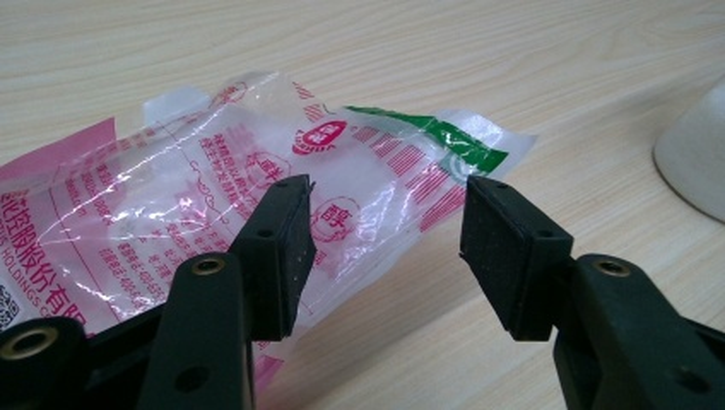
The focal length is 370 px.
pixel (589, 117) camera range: 9.5 inches
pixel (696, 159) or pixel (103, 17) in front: Pixel (696, 159)
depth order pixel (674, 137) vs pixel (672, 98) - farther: Pixel (672, 98)
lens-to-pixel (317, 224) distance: 5.3 inches
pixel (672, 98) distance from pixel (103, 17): 15.9 inches
